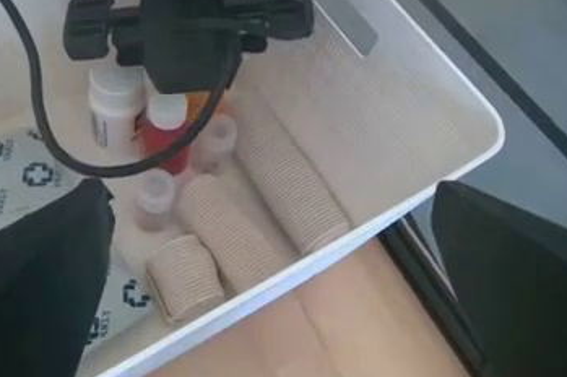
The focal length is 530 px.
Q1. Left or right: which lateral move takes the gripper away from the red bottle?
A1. right

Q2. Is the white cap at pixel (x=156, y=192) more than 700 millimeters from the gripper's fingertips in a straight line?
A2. No.

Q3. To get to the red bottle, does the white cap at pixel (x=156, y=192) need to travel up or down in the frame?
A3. up

